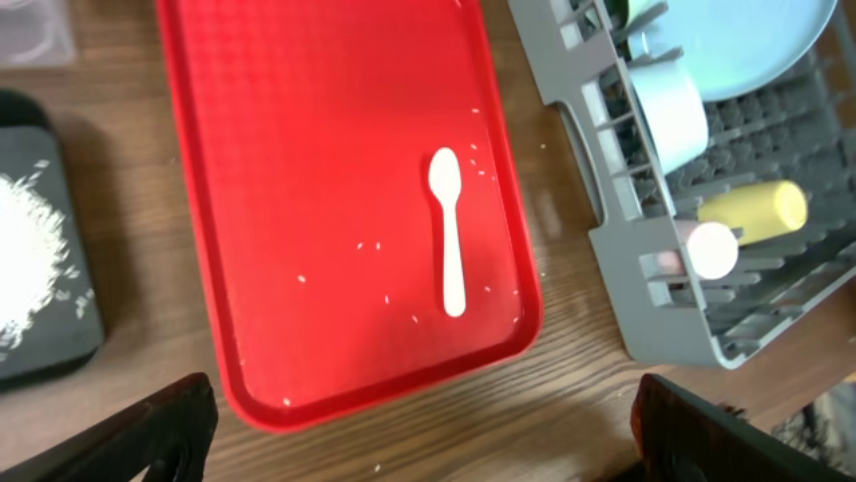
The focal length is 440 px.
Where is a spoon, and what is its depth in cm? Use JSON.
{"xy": [444, 172], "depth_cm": 41.7}
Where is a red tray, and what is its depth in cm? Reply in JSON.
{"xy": [328, 87], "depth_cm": 39.1}
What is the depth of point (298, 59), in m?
0.38
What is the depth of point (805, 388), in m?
0.64
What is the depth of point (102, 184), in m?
0.32
